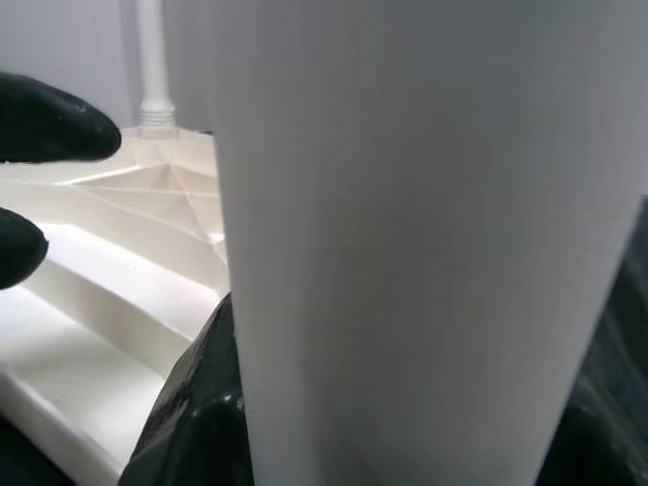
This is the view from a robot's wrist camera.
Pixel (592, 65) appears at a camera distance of four centimetres.
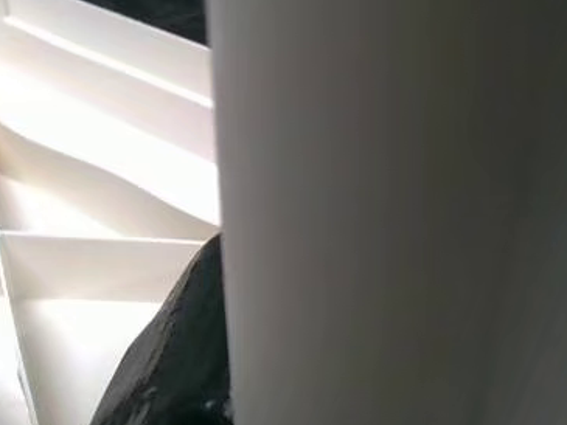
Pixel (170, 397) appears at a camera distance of six centimetres.
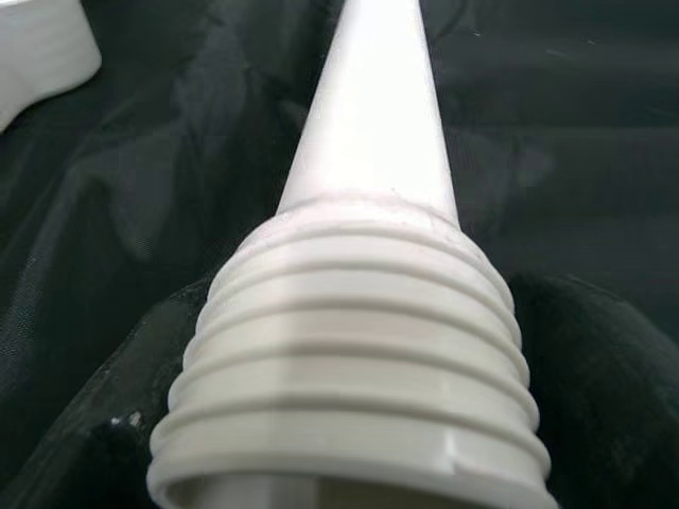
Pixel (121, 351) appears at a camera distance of six centimetres.
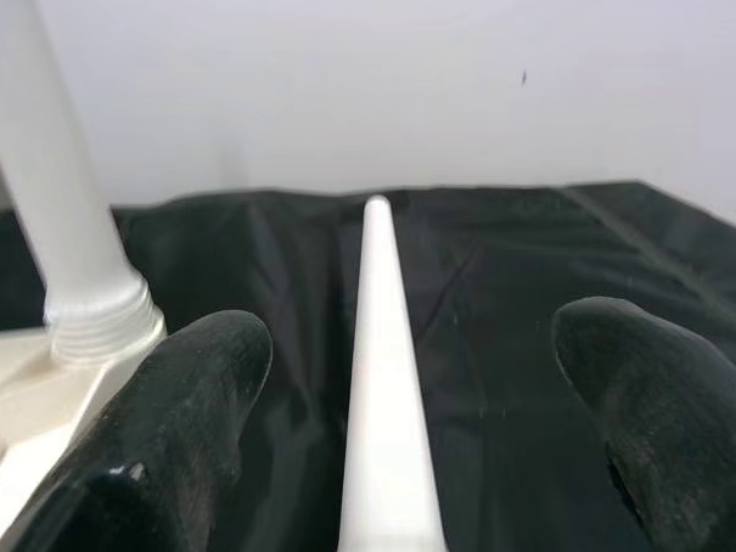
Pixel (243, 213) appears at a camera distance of forty-five centimetres.
